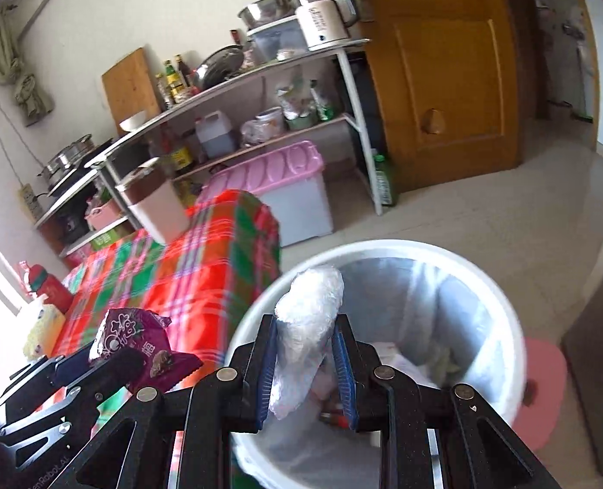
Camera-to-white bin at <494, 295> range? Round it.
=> Approximately 17 centimetres.
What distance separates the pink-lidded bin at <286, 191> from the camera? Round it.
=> 94 centimetres or so.
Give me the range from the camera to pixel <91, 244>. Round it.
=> That's 111 centimetres.
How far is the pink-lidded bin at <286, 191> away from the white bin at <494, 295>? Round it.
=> About 83 centimetres apart.
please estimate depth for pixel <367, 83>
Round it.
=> 93 centimetres, roughly.
